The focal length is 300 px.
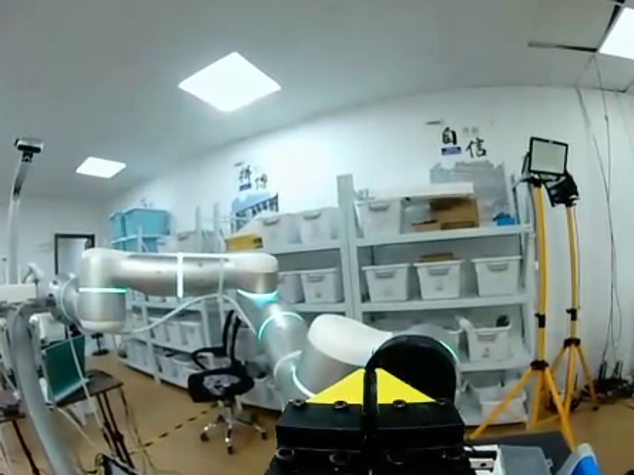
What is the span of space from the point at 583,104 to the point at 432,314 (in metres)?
2.268

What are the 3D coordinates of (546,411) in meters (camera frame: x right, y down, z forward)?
(1.549, 1.209, 1.369)

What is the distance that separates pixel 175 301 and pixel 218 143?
177.2 centimetres

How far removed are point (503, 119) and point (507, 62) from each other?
50.3cm

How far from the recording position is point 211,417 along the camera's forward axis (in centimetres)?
215.3

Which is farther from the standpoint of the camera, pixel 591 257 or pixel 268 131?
pixel 268 131

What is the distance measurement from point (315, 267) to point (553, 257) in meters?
1.889

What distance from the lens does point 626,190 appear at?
4.701 ft

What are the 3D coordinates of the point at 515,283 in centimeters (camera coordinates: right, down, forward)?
(115.5, 25.5, 147.7)

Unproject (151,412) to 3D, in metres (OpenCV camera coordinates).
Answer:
(-1.646, 1.550, 2.163)

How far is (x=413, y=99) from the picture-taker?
91.18 inches

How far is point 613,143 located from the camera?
1.490m

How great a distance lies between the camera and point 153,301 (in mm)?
2936

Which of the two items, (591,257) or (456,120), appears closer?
(591,257)

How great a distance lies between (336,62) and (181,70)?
115.3 cm

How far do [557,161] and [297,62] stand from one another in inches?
72.14

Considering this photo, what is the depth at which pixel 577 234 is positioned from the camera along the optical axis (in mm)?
1643

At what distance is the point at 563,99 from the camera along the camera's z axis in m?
1.715

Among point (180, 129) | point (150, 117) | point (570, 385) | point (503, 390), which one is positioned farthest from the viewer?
point (180, 129)

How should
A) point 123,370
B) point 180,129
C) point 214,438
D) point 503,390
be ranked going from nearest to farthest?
point 503,390
point 214,438
point 180,129
point 123,370

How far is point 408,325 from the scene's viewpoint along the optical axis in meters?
1.954

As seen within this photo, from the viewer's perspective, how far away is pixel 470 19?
1309 mm

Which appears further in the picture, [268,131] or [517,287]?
[268,131]
